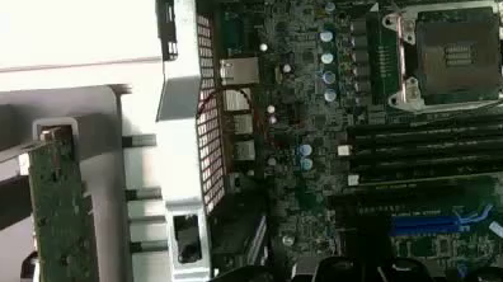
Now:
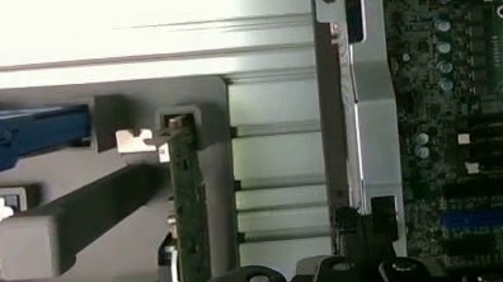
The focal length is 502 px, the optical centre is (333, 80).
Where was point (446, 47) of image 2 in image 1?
[328, 58]
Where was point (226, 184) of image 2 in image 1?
[118, 194]
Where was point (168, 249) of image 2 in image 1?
[33, 261]
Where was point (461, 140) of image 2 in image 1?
[341, 152]
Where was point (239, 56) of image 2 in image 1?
[134, 66]
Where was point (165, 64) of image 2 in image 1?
[57, 74]
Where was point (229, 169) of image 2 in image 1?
[120, 179]
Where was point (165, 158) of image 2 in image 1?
[26, 170]
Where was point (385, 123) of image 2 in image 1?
[186, 142]
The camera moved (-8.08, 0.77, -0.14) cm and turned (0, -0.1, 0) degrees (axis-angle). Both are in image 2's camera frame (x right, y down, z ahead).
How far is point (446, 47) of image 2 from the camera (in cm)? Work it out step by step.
Same point in image 1: (328, 58)
Lens distortion: small
With the camera's turn undone = (328, 58) rotated by (0, 0.1, 0) degrees = (329, 58)
Shift in x = 329 - 446 = -117 px
Pixels from centre = 329 - 333 = -4 px
Depth = (focal length * move right - pixels from centre * move ahead) / shift = (502 * (-8.08) - (-4) * (-0.14)) / (-117) = (-4056.16 - 0.56) / (-117) = -4056.72 / (-117) = 34.7 cm
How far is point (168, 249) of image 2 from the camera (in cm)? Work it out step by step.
Same point in image 1: (33, 261)
Lens distortion: small
With the camera's turn undone = (33, 261) rotated by (0, 0.1, 0) degrees = (34, 261)
Shift in x = 34 - 168 = -134 px
Pixels from centre = 34 - 333 = -299 px
Depth = (focal length * move right - pixels from centre * move ahead) / shift = (502 * (-8.08) - (-299) * (-0.14)) / (-134) = (-4056.16 - 41.86) / (-134) = -4098.02 / (-134) = 30.6 cm
